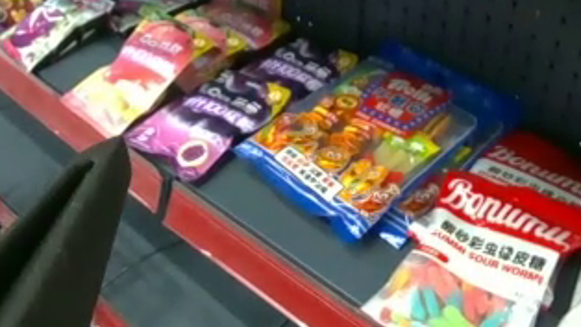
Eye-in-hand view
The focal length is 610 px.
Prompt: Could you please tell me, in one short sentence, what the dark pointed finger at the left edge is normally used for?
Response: It is normally used for gripping and picking up objects.

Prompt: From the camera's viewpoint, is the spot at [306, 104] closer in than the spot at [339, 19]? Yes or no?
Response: yes

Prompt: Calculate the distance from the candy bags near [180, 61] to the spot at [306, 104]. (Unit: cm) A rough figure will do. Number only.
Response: 16

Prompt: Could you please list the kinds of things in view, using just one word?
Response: Candy

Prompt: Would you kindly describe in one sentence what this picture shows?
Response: A dark gripper finger reaches toward red-edged store shelves holding colourful bags of sweets, including purple, pink, blue and red packages.

